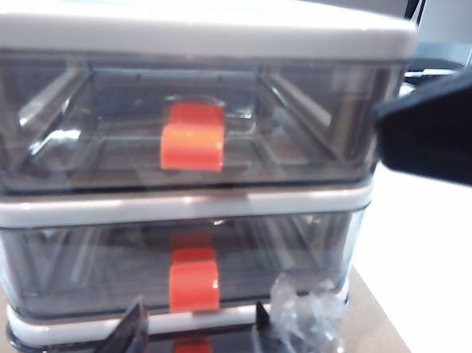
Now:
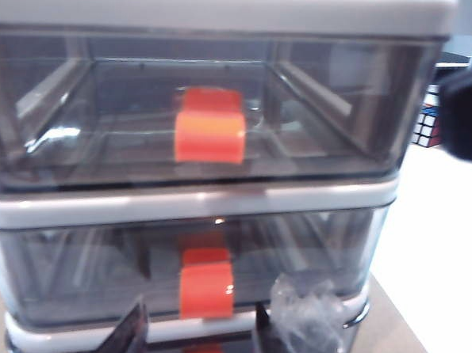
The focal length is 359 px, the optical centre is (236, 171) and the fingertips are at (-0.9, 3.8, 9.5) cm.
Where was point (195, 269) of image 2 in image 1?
[184, 267]
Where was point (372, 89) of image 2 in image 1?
[346, 105]
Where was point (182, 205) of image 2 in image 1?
[169, 208]
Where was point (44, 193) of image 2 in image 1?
[44, 196]
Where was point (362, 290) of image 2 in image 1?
[343, 288]
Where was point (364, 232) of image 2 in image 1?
[343, 234]
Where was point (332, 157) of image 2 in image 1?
[313, 164]
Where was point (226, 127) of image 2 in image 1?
[206, 138]
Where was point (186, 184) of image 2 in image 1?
[174, 189]
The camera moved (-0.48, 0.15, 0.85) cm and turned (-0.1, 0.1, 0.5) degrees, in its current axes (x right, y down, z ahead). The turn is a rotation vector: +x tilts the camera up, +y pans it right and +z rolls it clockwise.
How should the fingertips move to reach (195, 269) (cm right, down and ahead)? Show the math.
Match in image 1: (184, 267)
Lens distortion: small
Without the rotation = (184, 267) rotated by (0.1, -0.1, -0.5) degrees = (184, 267)
Parallax in x = 184 - 195 = -11 px
Pixels from centre = 184 - 236 = -52 px
Depth = (focal length * move right - pixels from centre * move ahead) / parallax = (359 * (-0.48) - (-52) * 0.85) / (-11) = (-172.32 - (-44.2)) / (-11) = -128.12 / (-11) = 11.6 cm
Right of the camera = (x - centre x) * depth / focal length = (195 - 236) * 11.6 / 359 = -1.3 cm
Down from the camera = (y - centre y) * depth / focal length = (269 - 171) * 11.6 / 359 = 3.2 cm
Offset = (right, down, depth) - fingertips = (-1.3, 3.2, 11.6) - (-0.9, 3.8, 9.5) = (-0.4, -0.6, 2.1) cm
Between the fingers? no
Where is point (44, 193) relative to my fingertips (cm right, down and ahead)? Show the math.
Match in image 1: (44, 196)
Lens distortion: small
Without the rotation = (44, 196) rotated by (0.1, -0.1, -0.5) degrees = (43, 197)
Parallax in y = 197 - 193 = 4 px, too small to triangulate
Depth by eye ~ 9.5 cm
Right of the camera = (x - centre x) * depth / focal length = (44 - 236) * 9.5 / 359 = -5.1 cm
Down from the camera = (y - centre y) * depth / focal length = (193 - 171) * 9.5 / 359 = 0.6 cm
Offset = (right, down, depth) - fingertips = (-5.1, 0.6, 9.5) - (-0.9, 3.8, 9.5) = (-4.2, -3.2, 0.0) cm
Between the fingers? no
